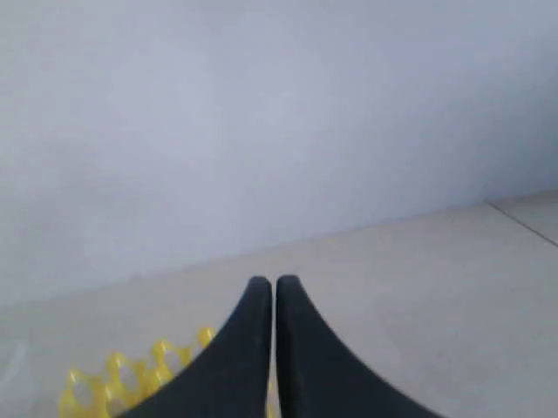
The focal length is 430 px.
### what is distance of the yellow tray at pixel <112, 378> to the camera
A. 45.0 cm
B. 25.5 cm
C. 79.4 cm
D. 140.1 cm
A. 45.0 cm

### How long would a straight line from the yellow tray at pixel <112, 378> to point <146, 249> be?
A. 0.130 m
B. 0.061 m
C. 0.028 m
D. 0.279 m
D. 0.279 m

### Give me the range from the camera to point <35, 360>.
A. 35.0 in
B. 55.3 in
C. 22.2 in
C. 22.2 in

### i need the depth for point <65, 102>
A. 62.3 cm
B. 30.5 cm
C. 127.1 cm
A. 62.3 cm

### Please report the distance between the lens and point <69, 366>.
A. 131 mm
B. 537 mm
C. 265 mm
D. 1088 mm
B. 537 mm

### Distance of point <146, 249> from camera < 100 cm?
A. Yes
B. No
A. Yes

